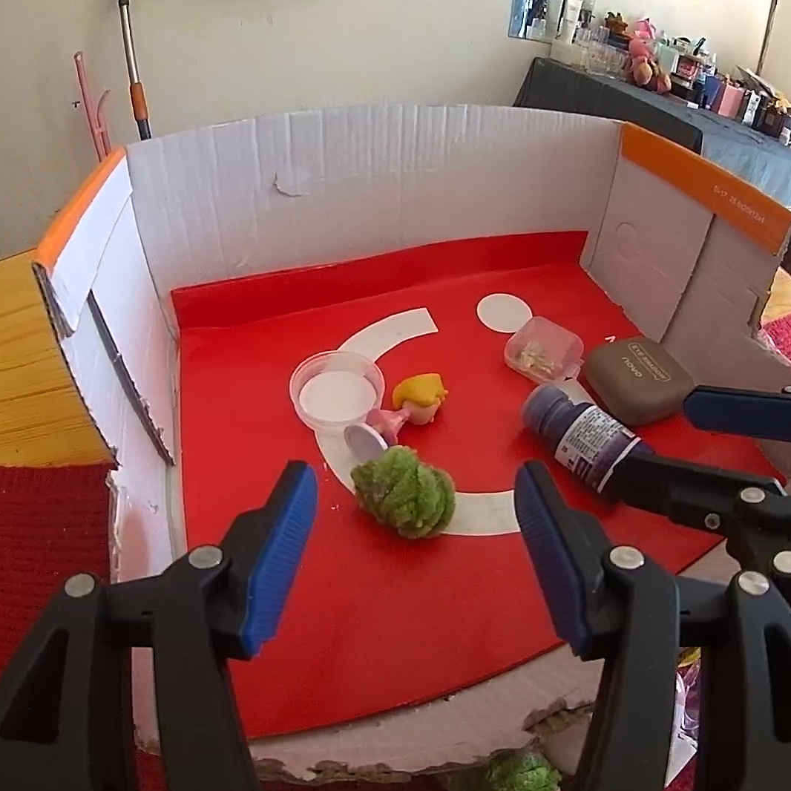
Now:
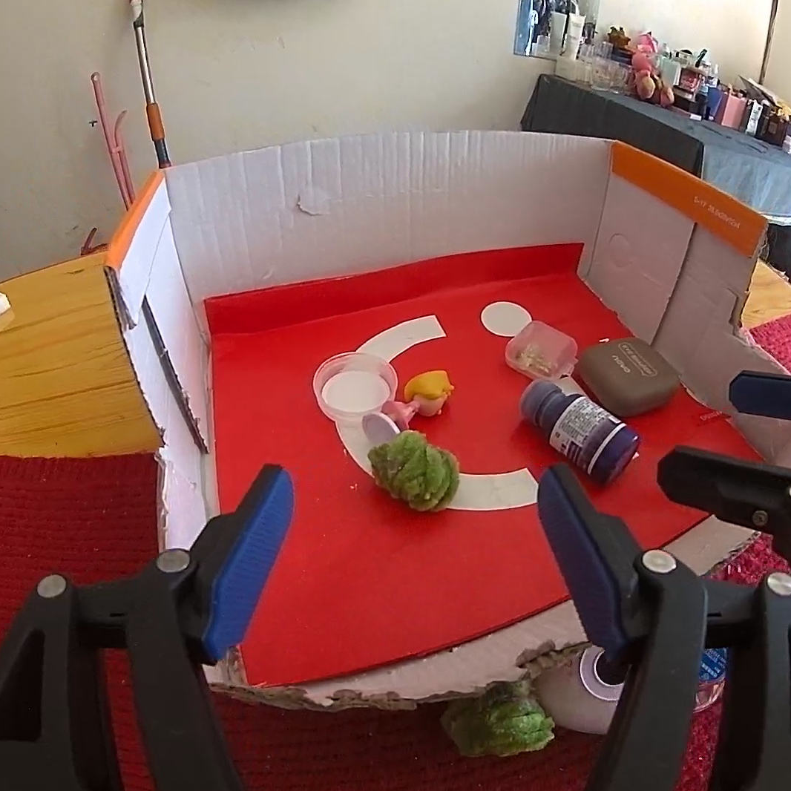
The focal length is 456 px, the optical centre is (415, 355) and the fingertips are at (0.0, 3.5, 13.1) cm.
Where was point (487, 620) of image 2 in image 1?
[486, 663]
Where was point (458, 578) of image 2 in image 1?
[454, 615]
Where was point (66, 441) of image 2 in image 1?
[26, 448]
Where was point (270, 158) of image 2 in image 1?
[244, 132]
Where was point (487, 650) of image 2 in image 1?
[487, 702]
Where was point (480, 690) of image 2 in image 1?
[483, 760]
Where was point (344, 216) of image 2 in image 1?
[327, 197]
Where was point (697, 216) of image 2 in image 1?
[716, 206]
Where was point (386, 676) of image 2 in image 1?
[374, 729]
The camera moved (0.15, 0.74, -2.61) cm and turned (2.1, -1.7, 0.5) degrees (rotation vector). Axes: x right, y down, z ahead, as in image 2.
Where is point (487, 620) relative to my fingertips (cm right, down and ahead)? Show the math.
In image 1: (486, 663)
Lens distortion: too large to triangulate
Depth: about 14.0 cm
Right of the camera: about 2.5 cm
Down from the camera: about 9.4 cm
Offset = (right, down, depth) - fingertips = (2.5, 9.4, 14.0) - (0.0, 3.5, 13.1) = (2.5, 5.9, 0.9) cm
Between the fingers? no
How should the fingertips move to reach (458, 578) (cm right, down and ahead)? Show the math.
In image 1: (454, 615)
Lens distortion: too large to triangulate
Depth: about 15.6 cm
Right of the camera: about 1.6 cm
Down from the camera: about 8.4 cm
Offset = (right, down, depth) - fingertips = (1.6, 8.4, 15.6) - (0.0, 3.5, 13.1) = (1.6, 4.9, 2.5) cm
Between the fingers? no
